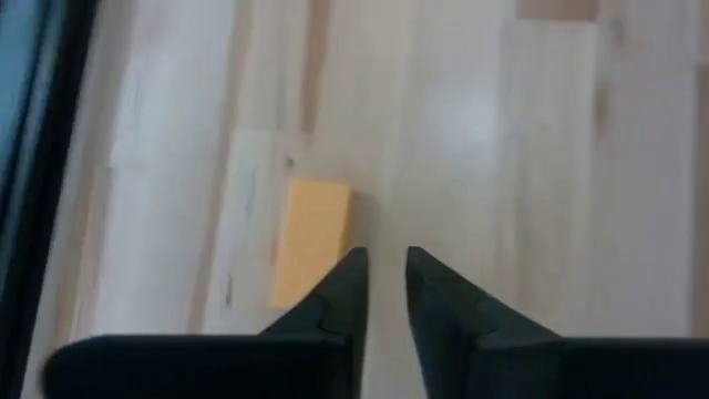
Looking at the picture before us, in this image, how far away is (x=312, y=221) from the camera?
0.564 ft

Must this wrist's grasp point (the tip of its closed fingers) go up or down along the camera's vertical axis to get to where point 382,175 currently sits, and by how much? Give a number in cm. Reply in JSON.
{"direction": "up", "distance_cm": 3.2}

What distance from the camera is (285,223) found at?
17.4 cm

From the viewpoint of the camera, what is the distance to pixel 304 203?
0.569ft

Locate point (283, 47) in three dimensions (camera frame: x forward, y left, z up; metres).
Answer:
(0.192, 0.040, 0.083)

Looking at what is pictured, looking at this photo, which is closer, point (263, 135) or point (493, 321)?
point (493, 321)

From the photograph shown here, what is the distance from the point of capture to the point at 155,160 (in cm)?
19.6

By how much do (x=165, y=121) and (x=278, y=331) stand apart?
179 mm

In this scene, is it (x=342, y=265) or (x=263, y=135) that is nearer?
(x=342, y=265)

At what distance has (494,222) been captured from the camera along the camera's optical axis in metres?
0.17

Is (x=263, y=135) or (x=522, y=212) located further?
(x=263, y=135)

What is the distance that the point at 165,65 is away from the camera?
200 mm

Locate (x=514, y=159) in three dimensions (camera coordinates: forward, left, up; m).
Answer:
(0.171, -0.075, 0.021)

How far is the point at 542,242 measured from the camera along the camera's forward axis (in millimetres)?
166

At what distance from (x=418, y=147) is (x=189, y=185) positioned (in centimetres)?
12.2

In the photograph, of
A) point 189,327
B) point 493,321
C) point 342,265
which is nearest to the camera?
point 493,321

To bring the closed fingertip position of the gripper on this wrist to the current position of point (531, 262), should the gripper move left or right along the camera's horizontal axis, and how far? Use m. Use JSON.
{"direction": "right", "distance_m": 0.071}

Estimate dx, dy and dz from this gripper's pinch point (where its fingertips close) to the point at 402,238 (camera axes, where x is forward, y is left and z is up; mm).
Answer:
(65, -12, 1)

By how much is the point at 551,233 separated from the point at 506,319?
0.12 metres

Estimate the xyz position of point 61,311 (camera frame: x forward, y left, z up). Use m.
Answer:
(0.195, 0.162, -0.060)

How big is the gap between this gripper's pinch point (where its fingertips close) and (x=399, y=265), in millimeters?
66

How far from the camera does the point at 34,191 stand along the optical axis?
0.19 metres

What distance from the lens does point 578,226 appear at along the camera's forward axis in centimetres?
16.5

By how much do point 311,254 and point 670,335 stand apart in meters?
0.16

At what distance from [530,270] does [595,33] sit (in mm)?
118

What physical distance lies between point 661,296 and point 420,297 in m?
0.14

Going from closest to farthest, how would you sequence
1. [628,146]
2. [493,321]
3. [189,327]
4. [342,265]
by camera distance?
[493,321] → [342,265] → [628,146] → [189,327]
